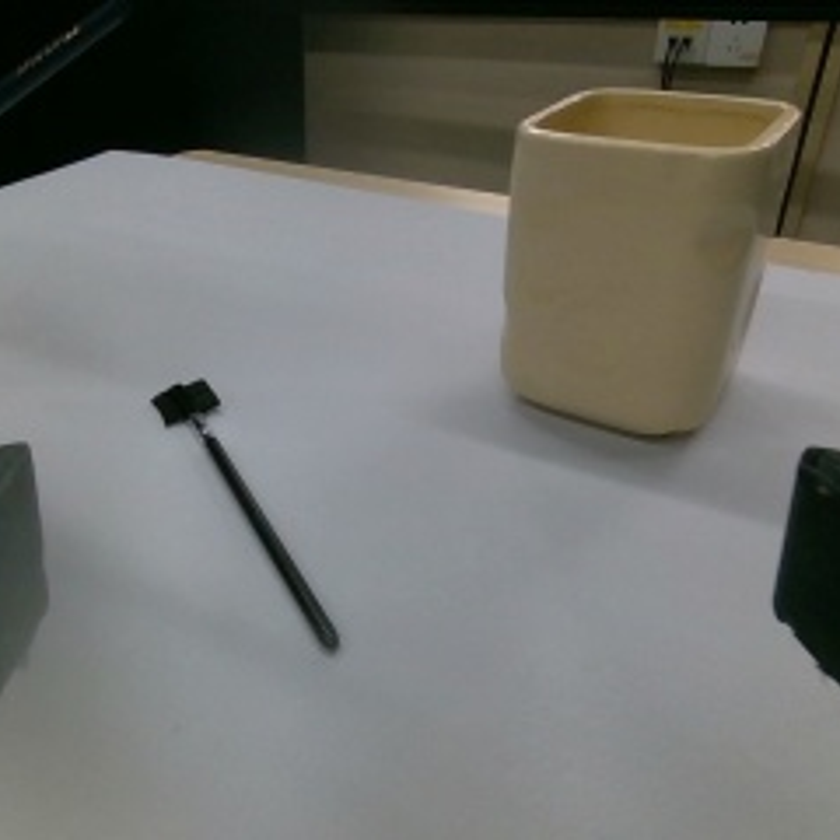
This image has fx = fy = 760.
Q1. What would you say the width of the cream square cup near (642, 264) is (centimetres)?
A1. Just about 8.7 cm.

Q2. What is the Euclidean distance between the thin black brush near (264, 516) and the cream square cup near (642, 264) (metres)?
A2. Looks like 0.152 m.

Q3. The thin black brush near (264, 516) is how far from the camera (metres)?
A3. Looks like 0.262 m.

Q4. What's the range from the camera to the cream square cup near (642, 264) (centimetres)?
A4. Roughly 25.1 cm from the viewpoint.

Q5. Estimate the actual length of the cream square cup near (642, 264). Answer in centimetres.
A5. Approximately 13.3 cm.

